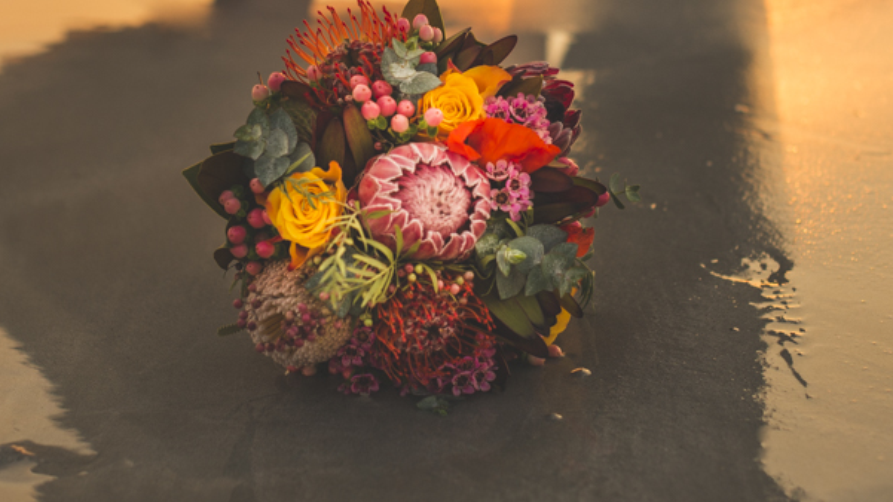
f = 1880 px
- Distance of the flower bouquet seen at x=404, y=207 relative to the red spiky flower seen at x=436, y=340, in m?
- Roughly 0.09 meters.
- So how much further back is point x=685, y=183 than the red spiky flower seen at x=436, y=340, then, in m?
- About 0.31 meters.
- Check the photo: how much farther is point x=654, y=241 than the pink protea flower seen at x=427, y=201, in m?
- I'd say 0.23 meters.
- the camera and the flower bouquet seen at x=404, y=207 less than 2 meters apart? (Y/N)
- Y.
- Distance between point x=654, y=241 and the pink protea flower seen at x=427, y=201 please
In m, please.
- I'd say 0.30 meters.
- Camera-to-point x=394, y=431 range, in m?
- Roughly 1.28 meters.
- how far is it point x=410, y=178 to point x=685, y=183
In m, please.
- 0.39 meters
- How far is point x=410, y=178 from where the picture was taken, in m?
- It's about 1.27 meters away.
